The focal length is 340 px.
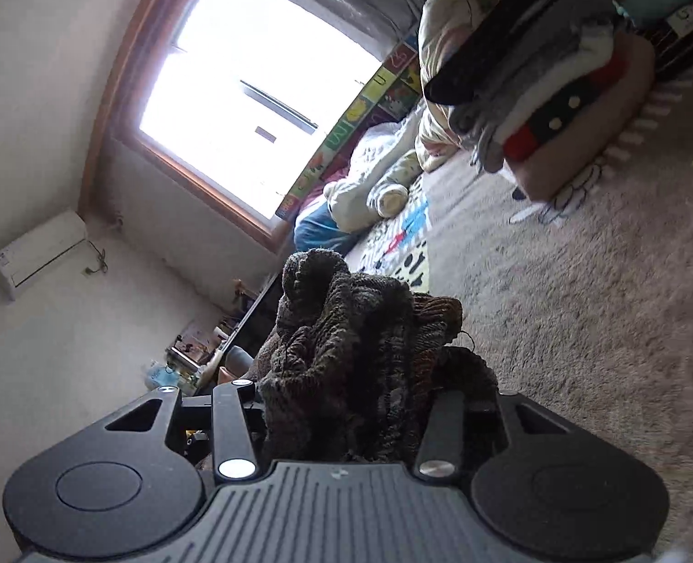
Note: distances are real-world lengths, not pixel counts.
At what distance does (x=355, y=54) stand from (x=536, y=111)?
5.113ft

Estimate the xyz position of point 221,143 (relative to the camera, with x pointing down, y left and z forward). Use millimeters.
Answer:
(-862, 768, 1892)

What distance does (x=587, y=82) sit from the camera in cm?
22.1

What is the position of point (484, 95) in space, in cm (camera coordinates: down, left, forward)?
(-19.8, -14.7, 30.1)

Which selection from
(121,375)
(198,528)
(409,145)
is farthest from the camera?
(121,375)

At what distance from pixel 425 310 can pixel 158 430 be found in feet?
0.284

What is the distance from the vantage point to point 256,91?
168.6 cm

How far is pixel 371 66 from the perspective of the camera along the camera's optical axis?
1.464 metres

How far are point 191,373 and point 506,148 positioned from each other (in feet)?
5.693

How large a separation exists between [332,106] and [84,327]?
1.993 m

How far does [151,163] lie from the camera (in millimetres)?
1952

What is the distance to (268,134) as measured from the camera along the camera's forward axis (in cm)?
181.6

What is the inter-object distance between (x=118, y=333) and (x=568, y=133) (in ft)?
7.586

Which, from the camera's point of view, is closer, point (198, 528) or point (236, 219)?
point (198, 528)

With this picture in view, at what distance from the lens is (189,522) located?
0.127ft

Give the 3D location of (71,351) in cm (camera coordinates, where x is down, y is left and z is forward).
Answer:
(41.1, 164.1, 152.0)

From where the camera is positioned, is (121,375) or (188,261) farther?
(188,261)

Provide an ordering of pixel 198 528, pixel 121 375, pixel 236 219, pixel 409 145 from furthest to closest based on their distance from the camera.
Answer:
pixel 236 219 > pixel 121 375 > pixel 409 145 > pixel 198 528

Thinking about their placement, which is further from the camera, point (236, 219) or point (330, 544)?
point (236, 219)

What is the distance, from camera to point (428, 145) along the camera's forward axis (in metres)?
0.883

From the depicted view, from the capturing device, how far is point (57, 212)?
183.3 cm

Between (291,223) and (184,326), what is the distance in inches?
40.70

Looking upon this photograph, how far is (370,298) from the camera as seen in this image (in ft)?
0.339
